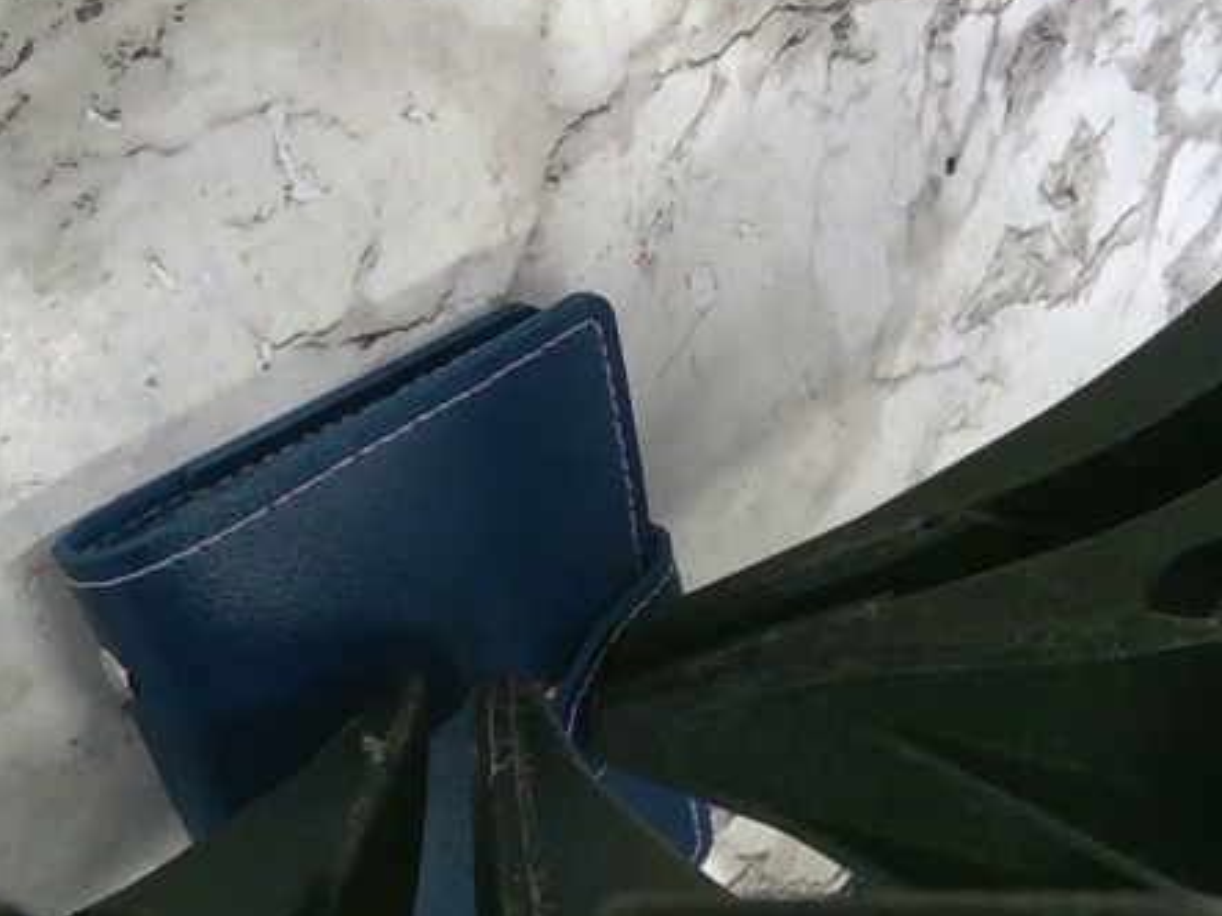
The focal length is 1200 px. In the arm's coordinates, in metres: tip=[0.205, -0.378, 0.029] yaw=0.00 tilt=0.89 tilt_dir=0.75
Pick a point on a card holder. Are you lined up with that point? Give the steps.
Card holder: at (376, 547)
Where the gripper would land if lowered vertically: (354, 649)
Gap right in the image ≈ -0.007 m
Gap up in the image ≈ 0.021 m
Image right, in the arm's axes = (cos(yaw), sin(yaw)) = (cos(0.00), sin(0.00)) = (1.000, 0.000)
Image up, in the arm's axes = (-sin(yaw), cos(yaw)) = (0.000, 1.000)
Move = gap right × image right + gap up × image up = -0.007 × (1.000, 0.000) + 0.021 × (0.000, 1.000) = (-0.007, 0.021) m
New position = tip + move = (0.205, -0.378) + (-0.007, 0.021) = (0.198, -0.357) m
Length of the move = √((-0.007)² + 0.021²) = 0.022 m
Lined up (within 0.02 m)? 0.022 ≥ 0.02, so no
